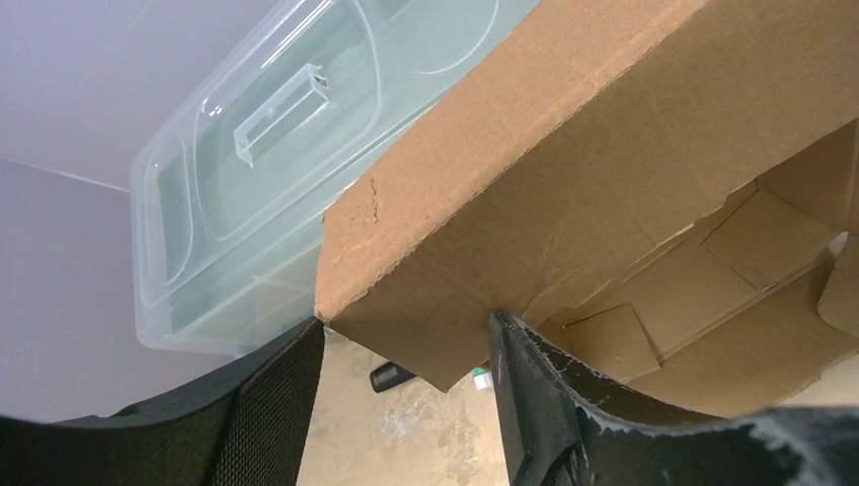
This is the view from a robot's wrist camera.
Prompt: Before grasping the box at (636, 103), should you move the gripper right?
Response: Yes

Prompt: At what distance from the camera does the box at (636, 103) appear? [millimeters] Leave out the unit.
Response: 109

